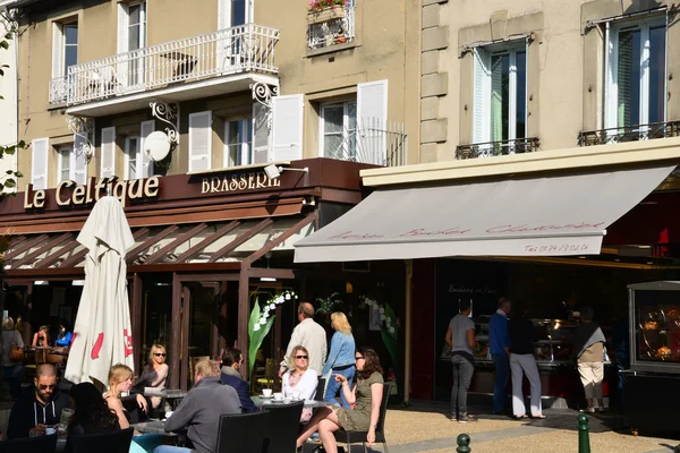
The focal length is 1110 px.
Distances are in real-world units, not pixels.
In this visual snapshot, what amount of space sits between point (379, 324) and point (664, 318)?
540 cm

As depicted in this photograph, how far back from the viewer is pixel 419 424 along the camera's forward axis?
15125 mm

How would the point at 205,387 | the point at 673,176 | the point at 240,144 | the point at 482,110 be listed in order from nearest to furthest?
the point at 205,387 → the point at 673,176 → the point at 482,110 → the point at 240,144

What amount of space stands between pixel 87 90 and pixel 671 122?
13.0 metres

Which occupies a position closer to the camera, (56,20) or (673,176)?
(673,176)

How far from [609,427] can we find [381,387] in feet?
15.7

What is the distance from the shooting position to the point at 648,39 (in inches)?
605

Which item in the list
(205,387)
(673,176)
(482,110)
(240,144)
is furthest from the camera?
(240,144)

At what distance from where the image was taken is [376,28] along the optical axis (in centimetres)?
1855

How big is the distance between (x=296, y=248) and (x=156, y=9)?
8519 millimetres

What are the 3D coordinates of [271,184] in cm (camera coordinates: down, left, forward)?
(-69, 111, 1803)

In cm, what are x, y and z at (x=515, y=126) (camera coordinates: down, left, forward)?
(-153, -267, 1695)

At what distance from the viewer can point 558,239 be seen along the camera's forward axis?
43.7 feet

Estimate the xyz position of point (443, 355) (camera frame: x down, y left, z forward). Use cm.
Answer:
(207, -167, 1788)

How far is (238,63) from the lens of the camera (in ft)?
65.2

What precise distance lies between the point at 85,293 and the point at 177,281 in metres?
2.69

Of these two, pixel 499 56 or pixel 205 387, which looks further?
pixel 499 56

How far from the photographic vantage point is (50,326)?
21.9 meters

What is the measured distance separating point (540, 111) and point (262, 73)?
18.8 feet

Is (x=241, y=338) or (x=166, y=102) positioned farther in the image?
(x=166, y=102)

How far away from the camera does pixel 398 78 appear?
59.9 ft

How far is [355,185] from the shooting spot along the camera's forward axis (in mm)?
17828

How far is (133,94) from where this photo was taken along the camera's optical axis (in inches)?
861
